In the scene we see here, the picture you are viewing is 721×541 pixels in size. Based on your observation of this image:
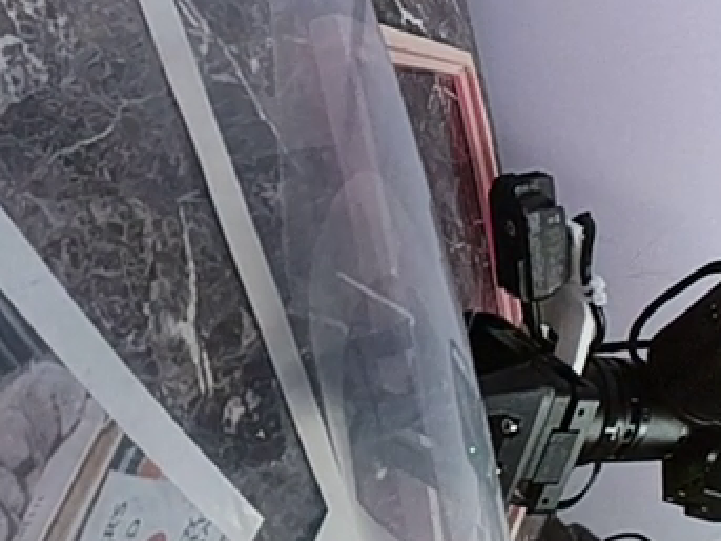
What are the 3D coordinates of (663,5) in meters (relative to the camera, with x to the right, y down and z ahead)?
(0.386, -0.312, 0.804)

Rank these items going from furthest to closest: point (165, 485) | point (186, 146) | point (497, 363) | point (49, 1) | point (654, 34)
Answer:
point (654, 34)
point (497, 363)
point (186, 146)
point (165, 485)
point (49, 1)

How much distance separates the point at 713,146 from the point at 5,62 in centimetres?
82.2

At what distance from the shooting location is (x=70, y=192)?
21.0cm

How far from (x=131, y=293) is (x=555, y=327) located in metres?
0.191

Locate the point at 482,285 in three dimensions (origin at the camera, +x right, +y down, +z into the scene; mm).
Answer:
(113, 14, 664)

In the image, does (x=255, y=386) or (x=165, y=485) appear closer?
(x=165, y=485)

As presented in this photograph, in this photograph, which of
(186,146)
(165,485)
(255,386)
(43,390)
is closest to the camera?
(43,390)

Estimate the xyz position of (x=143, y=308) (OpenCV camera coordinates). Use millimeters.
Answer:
(-73, 13, 238)

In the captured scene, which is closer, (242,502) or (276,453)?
(242,502)

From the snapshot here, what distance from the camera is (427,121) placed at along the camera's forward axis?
0.574m

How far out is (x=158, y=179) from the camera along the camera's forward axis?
0.253 meters

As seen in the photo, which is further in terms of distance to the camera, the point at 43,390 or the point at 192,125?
the point at 192,125

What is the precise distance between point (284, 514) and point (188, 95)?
0.183m

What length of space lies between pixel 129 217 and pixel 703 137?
0.771m

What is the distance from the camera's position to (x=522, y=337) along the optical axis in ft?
1.136

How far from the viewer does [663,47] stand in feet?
2.664

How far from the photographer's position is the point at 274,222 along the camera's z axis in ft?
1.068

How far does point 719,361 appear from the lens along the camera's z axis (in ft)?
1.019

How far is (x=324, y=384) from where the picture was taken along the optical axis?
1.151 ft

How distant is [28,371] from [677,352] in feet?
0.957

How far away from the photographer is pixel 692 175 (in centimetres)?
81.8

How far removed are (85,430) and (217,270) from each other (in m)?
0.100
